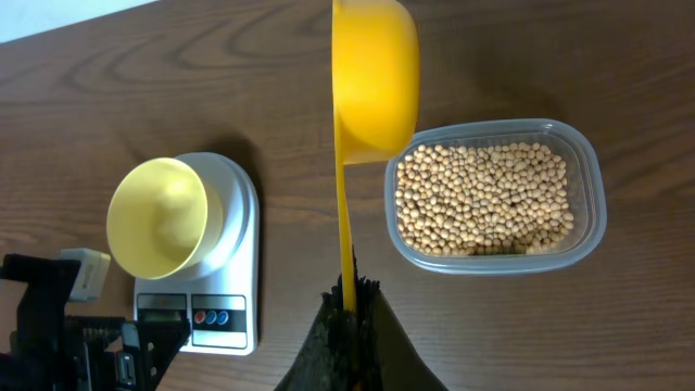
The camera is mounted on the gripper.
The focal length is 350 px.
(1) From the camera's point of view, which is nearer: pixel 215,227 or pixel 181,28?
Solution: Pixel 215,227
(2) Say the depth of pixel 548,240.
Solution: 28.5 cm
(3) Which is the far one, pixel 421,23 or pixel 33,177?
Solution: Pixel 33,177
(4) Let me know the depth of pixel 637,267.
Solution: 30.2 cm
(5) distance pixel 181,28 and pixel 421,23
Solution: 33.5 cm
